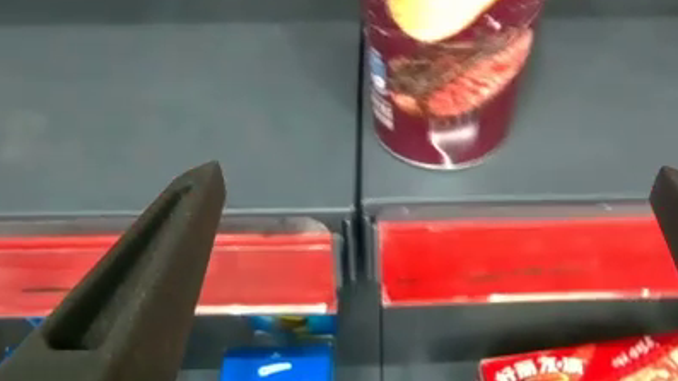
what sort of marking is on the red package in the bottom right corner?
it has white chinese characters printed on it.
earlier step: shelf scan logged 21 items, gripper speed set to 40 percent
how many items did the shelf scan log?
21 items
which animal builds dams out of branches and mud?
a beaver
For this image, determine the depth of the purple chips can at (x=455, y=11). In m, please.
0.184
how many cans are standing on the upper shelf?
there's one can in view up there.
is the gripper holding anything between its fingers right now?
no, it's empty
